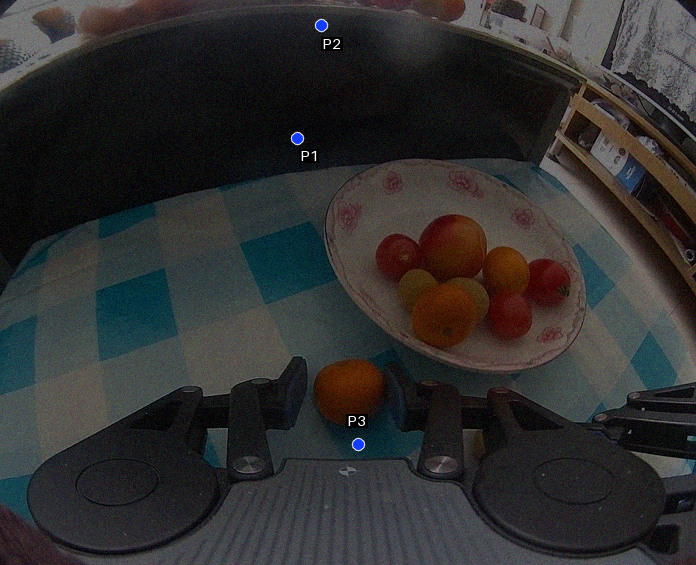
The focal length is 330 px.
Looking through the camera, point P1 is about 23.5 centimeters away.
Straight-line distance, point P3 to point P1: 22.1 centimeters.
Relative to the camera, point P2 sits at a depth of 15.6 centimeters.
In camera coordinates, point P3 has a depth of 14.9 centimeters.
